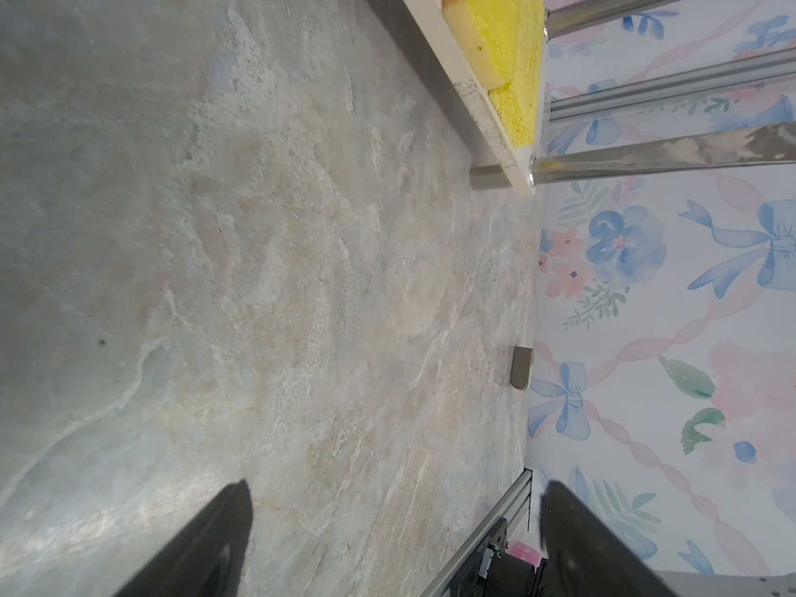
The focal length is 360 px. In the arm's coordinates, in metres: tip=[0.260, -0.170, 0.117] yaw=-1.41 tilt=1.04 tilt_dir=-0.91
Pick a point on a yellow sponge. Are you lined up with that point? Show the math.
Yellow sponge: at (517, 98)
Going straight down, the gripper lands at: (177, 416)
Offset right in the picture ≈ 0.198 m
Offset up in the picture ≈ 0.177 m
Picture right, in the arm's axes = (cos(yaw), sin(yaw)) = (cos(-1.41), sin(-1.41)) = (0.160, -0.987)
Picture up, in the arm's axes = (-sin(yaw), cos(yaw)) = (0.987, 0.160)
Move = offset right * picture right + offset up * picture up = 0.198 * (0.160, -0.987) + 0.177 * (0.987, 0.160) = (0.206, -0.167) m
New position = tip + move = (0.260, -0.170) + (0.206, -0.167) = (0.466, -0.337) m
Distance to move = sqrt(0.206^2 + (-0.167)^2) = 0.265 m
Lined up (within 0.02 m)? 0.265 >= 0.02, so no
